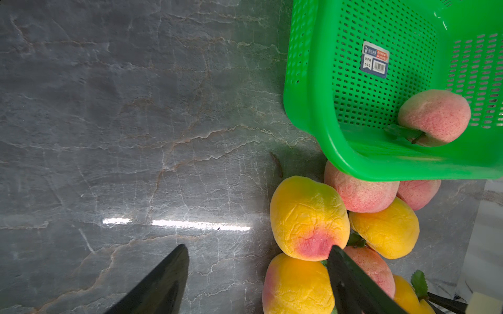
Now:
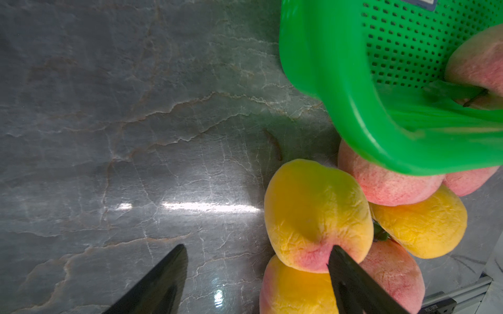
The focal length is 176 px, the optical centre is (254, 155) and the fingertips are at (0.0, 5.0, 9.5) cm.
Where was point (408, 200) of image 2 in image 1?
[374, 207]
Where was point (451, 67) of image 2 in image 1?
[400, 115]
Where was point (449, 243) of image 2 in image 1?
[407, 244]
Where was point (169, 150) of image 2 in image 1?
[202, 164]
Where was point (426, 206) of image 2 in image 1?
[389, 215]
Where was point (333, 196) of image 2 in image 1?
[321, 200]
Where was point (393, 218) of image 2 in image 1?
[367, 225]
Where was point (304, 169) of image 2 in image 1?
[300, 182]
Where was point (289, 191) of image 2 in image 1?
[290, 197]
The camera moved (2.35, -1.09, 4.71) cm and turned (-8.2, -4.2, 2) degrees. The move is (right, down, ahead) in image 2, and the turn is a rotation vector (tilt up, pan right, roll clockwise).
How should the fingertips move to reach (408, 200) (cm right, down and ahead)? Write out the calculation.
In image 1: (374, 207)
Lens distortion: small
Corrected for the turn = (374, 207) rotated by (8.2, 4.2, -2) degrees = (391, 178)
Parallax in y = 178 - 200 = -22 px
Pixels from centre = 178 - 155 = 23 px
Depth = (focal length * move down - pixels from centre * move ahead) / parallax = (176 * (-1.09) - 23 * 4.71) / (-22) = (-191.84 - 108.33) / (-22) = -300.17 / (-22) = 13.6 cm
Right of the camera: about 11.9 cm
Down from the camera: about 3.3 cm
Offset = (right, down, depth) - fingertips = (11.9, 3.3, 13.6) - (0.0, 5.0, 9.5) = (11.9, -1.7, 4.1) cm
Between the fingers? no
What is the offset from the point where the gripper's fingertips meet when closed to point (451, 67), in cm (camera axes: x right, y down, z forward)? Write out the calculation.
In image 1: (400, 115)
Lens distortion: small
Corrected for the turn = (400, 115) rotated by (8.2, 4.2, -2) degrees = (429, 77)
Parallax in x = 429 - 451 = -22 px
Pixels from centre = 429 - 254 = 175 px
Depth = (focal length * move right - pixels from centre * move ahead) / parallax = (176 * 2.35 - 175 * 4.71) / (-22) = (413.6 - 824.25) / (-22) = -410.65 / (-22) = 18.7 cm
Right of the camera: about 21.0 cm
Down from the camera: about -8.8 cm
Offset = (right, down, depth) - fingertips = (21.0, -8.8, 18.7) - (0.0, 5.0, 9.5) = (21.0, -13.8, 9.2) cm
Between the fingers? no
